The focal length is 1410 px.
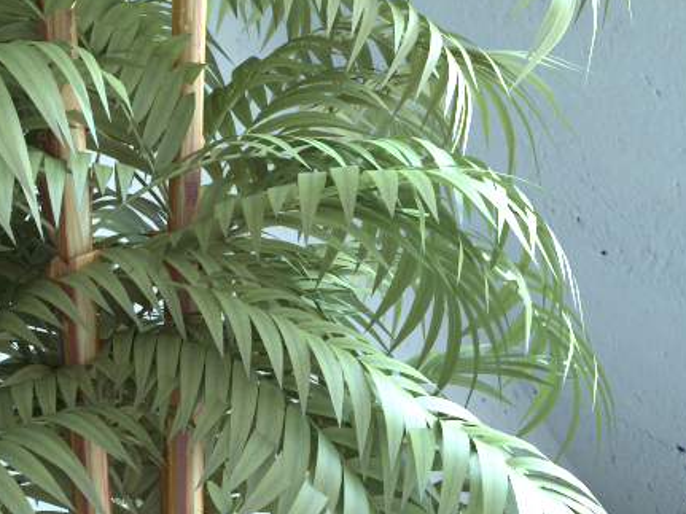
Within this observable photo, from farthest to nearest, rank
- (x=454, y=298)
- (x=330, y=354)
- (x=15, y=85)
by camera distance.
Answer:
(x=454, y=298) → (x=15, y=85) → (x=330, y=354)

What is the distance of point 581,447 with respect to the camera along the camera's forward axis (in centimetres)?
282

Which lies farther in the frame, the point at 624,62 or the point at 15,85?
the point at 624,62

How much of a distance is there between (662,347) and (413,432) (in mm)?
1650

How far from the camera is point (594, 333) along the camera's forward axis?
250 centimetres

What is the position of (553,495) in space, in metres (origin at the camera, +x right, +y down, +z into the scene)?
(0.11, 0.13, 0.81)

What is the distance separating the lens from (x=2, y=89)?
74 centimetres

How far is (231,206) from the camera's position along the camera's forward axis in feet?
2.88

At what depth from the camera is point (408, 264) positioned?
42.0 inches

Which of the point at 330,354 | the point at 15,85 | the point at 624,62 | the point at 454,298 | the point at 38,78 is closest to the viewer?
the point at 38,78

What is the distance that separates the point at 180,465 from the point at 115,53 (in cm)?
29

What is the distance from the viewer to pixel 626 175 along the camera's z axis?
2.14m

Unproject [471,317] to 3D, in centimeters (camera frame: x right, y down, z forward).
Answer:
(9, 4, 102)

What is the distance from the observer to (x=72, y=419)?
2.76 ft

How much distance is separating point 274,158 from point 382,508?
272 mm

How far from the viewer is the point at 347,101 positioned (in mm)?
1125

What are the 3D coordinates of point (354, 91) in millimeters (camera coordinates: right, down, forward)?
(9, -128, 1095)

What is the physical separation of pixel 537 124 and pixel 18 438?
1.48m

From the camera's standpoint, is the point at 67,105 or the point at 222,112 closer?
the point at 67,105

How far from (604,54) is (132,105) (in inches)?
45.7

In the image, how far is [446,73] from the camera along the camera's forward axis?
3.59 ft

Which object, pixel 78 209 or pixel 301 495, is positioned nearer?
pixel 301 495

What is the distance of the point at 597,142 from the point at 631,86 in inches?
5.8
